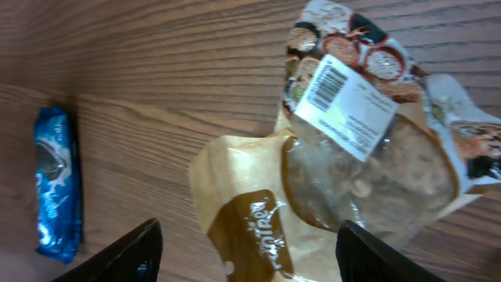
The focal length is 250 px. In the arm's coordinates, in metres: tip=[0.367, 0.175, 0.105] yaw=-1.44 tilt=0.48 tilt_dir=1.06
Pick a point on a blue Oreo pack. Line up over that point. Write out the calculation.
Blue Oreo pack: at (57, 184)
Spot straight below the gripper: (297, 174)
Gap right in the picture ~ -0.281 m
Gap up in the picture ~ -0.049 m
Picture right, in the arm's axes = (cos(yaw), sin(yaw)) = (cos(-1.44), sin(-1.44)) = (0.130, -0.991)
Picture up, in the arm's axes = (-sin(yaw), cos(yaw)) = (0.991, 0.130)
Move = gap right * picture right + gap up * picture up = -0.281 * (0.130, -0.991) + (-0.049) * (0.991, 0.130) = (-0.085, 0.272) m
Goal = tip + move = (0.367, 0.175) + (-0.085, 0.272) = (0.282, 0.447) m
Distance to move = sqrt((-0.085)**2 + 0.272**2) = 0.285 m
Lined up before the move (within 0.02 m)? 0.285 >= 0.02, so no
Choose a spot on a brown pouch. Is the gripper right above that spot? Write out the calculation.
Brown pouch: at (250, 228)
Spot straight below the gripper: (297, 174)
Gap right in the picture ~ -0.028 m
Gap up in the picture ~ -0.040 m
Picture right, in the arm's axes = (cos(yaw), sin(yaw)) = (cos(-1.44), sin(-1.44)) = (0.130, -0.991)
Picture up, in the arm's axes = (-sin(yaw), cos(yaw)) = (0.991, 0.130)
Move = gap right * picture right + gap up * picture up = -0.028 * (0.130, -0.991) + (-0.040) * (0.991, 0.130) = (-0.043, 0.023) m
Goal = tip + move = (0.367, 0.175) + (-0.043, 0.023) = (0.324, 0.198) m
Distance to move = sqrt((-0.043)**2 + 0.023**2) = 0.049 m
Lined up (within 0.02 m)? 0.049 >= 0.02, so no
